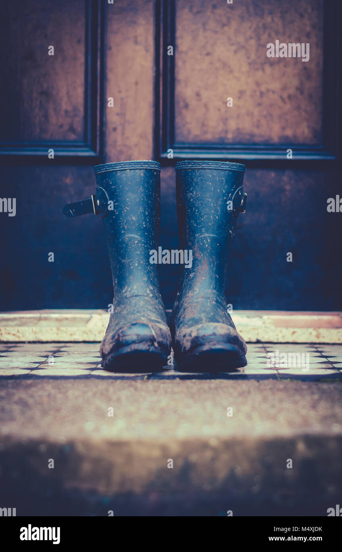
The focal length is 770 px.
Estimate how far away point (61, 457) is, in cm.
82.3
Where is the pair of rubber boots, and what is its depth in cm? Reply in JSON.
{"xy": [196, 258], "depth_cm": 117.8}
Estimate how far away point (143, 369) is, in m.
1.084
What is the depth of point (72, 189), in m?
1.375
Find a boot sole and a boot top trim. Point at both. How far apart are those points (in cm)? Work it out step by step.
Boot sole: at (212, 359), depth: about 106.5 cm
Boot top trim: at (210, 165), depth: about 118.0 cm
Difference in the image plane: about 28.4 cm
Depth difference = 118.0 - 106.5 = 11.5 cm
Distance = sqrt(difference in the image plane^2 + depth difference^2) = sqrt(28.4^2 + 11.5^2) = 30.6 cm
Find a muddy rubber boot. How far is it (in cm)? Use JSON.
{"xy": [209, 265], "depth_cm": 117.1}
